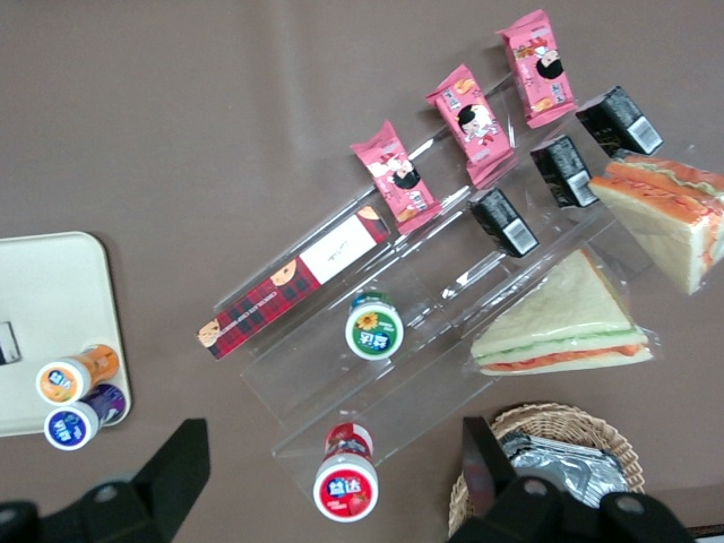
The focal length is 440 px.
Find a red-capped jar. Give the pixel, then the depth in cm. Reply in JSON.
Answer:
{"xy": [345, 485], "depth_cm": 36.5}

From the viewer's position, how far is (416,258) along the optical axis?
0.574 m

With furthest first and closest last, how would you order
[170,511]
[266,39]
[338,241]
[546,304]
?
[266,39], [338,241], [546,304], [170,511]

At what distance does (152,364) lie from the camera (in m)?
0.590

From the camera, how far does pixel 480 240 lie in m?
0.572

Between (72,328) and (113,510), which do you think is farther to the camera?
(72,328)

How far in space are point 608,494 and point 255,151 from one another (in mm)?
544

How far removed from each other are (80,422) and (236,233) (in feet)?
0.945

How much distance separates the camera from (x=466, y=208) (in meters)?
0.567

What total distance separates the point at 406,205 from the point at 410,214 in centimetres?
1.1

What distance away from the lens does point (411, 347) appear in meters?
0.585

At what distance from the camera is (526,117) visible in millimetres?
513

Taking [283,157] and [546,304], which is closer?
[546,304]

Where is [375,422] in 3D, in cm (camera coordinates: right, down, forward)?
(1.1, 20.6, 59.7)

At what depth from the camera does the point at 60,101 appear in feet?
1.805

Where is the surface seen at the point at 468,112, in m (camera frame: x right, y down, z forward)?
(0.114, -0.179, 0.488)

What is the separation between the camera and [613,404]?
601 mm

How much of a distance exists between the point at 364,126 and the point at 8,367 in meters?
0.576
